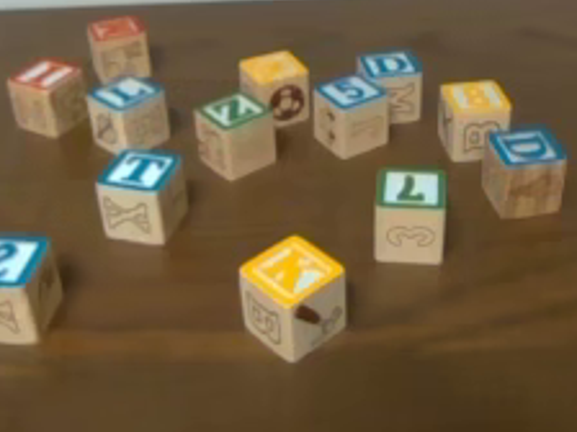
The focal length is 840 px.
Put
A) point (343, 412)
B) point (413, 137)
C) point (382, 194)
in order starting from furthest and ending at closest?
point (413, 137) > point (382, 194) > point (343, 412)

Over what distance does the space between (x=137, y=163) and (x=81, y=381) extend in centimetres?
10.4

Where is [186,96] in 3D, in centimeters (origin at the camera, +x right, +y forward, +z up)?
(-5.9, 49.7, 7.2)

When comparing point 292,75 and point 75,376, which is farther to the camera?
point 292,75

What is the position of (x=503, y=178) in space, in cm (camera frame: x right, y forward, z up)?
(9.9, 37.7, 1.7)

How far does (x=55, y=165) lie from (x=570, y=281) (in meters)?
0.263

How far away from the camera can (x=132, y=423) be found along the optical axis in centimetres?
31.0

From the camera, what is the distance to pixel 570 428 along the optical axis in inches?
11.65

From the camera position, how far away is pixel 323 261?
1.066ft

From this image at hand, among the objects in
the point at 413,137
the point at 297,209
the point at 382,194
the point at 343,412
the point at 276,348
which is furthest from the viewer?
the point at 413,137

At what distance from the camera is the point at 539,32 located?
0.549 m

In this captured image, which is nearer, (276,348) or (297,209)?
(276,348)

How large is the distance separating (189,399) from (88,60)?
29.5cm

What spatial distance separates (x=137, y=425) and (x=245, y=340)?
5.3 centimetres

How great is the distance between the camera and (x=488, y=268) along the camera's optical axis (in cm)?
36.3

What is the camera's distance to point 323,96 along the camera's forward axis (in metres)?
0.426

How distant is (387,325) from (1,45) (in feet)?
1.175

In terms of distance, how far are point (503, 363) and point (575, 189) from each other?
0.125m

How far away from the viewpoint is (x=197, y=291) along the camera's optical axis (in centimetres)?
36.2

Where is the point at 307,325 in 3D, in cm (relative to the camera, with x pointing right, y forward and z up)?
(0.8, 32.0, -4.0)

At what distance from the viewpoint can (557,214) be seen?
1.278ft

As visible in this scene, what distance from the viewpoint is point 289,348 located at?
322mm

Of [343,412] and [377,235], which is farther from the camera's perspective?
[377,235]
